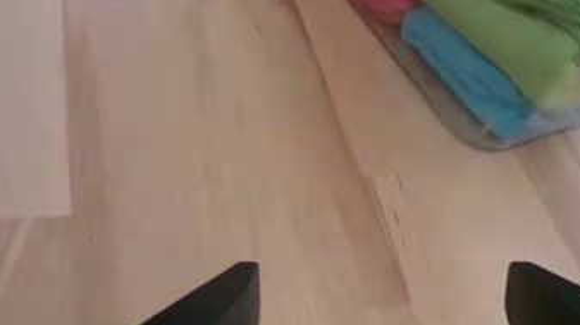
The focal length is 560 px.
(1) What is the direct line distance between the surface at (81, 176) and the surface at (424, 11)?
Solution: 22.2cm
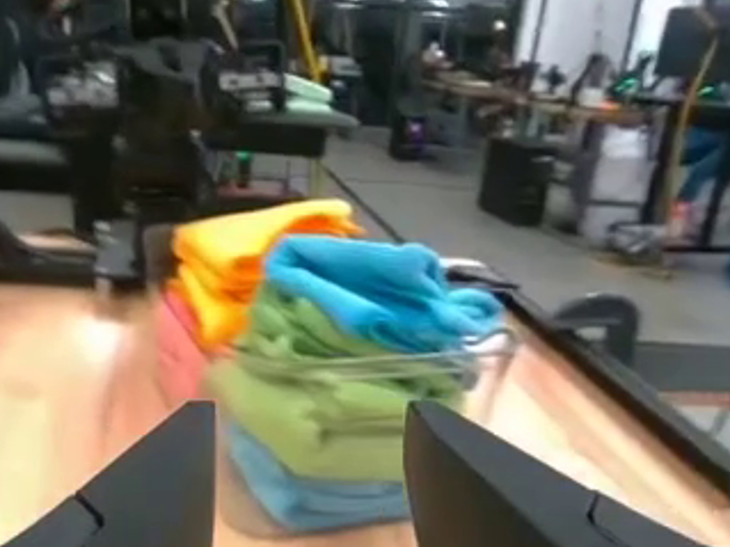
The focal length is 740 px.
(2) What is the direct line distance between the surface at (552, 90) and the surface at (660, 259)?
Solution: 151.3cm
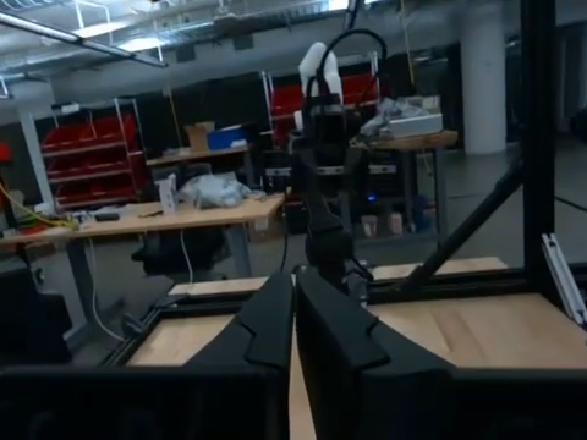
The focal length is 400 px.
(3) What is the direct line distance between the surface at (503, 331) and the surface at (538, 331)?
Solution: 5.0cm
